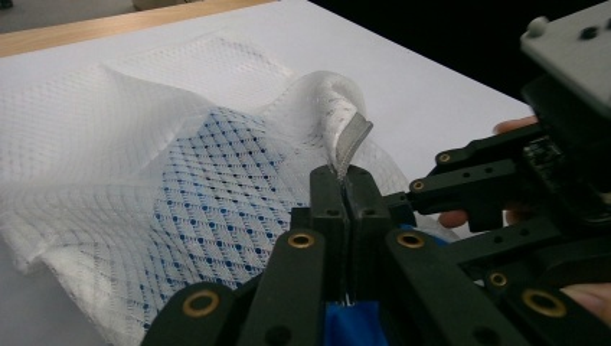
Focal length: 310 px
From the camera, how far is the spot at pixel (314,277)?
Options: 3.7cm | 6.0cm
6.0cm

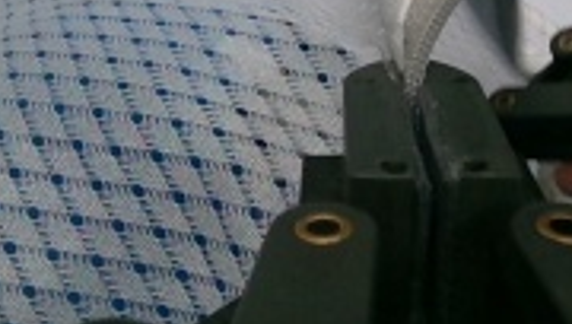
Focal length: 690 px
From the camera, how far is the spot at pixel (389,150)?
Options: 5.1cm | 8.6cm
8.6cm

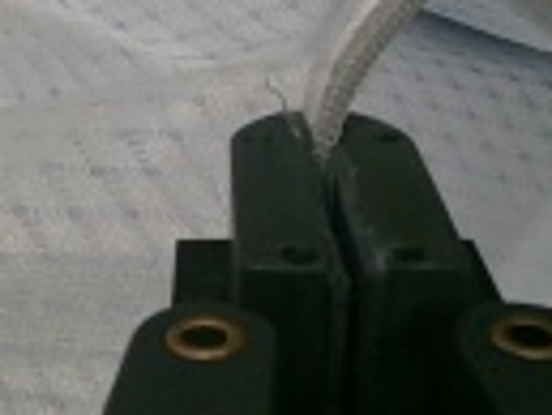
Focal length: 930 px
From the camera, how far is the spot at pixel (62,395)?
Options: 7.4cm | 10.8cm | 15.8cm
15.8cm

